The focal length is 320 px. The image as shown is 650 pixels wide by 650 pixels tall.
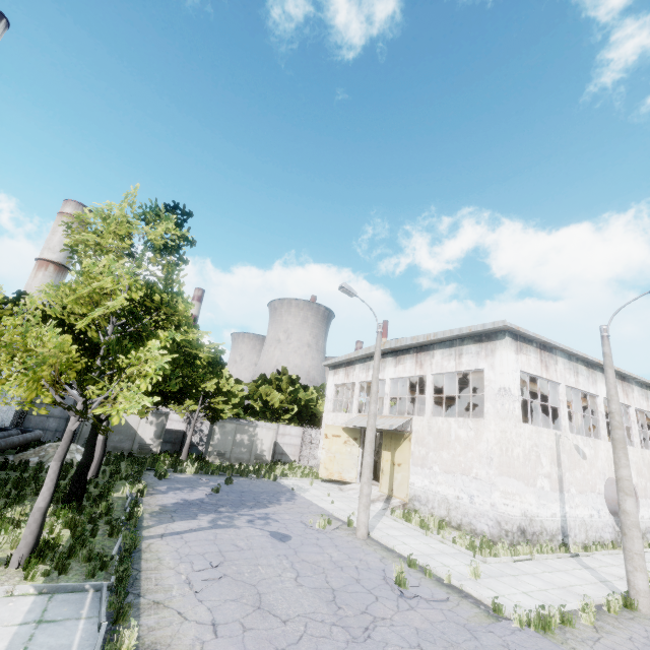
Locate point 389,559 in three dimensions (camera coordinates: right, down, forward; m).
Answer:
(2.18, 7.90, 10.97)

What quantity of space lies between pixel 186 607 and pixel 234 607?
0.96 m

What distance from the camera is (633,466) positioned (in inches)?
782

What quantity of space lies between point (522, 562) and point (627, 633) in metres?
4.67

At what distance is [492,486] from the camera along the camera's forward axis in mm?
15164

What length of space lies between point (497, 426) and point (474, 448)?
1706 mm

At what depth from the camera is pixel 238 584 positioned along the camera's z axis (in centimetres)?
789

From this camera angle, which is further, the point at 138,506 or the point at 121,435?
the point at 121,435

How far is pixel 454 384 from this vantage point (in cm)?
3344

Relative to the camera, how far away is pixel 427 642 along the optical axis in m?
6.65

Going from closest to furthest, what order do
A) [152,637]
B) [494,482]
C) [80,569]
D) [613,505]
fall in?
[152,637] → [80,569] → [494,482] → [613,505]

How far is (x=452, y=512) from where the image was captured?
653 inches

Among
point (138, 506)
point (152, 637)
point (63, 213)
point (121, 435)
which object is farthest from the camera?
point (63, 213)

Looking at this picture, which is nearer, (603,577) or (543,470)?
(603,577)

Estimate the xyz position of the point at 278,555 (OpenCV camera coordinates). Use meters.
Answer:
(-1.42, 7.07, 9.99)

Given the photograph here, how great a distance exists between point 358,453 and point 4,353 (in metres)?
21.7

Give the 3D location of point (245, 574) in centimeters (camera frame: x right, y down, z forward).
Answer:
(-207, 648, 845)

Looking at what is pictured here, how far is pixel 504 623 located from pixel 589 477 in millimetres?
13750

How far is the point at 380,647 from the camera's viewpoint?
628 centimetres

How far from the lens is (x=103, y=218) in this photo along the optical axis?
870cm

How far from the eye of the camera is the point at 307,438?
33219mm

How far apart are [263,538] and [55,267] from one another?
250ft

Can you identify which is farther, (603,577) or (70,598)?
(603,577)
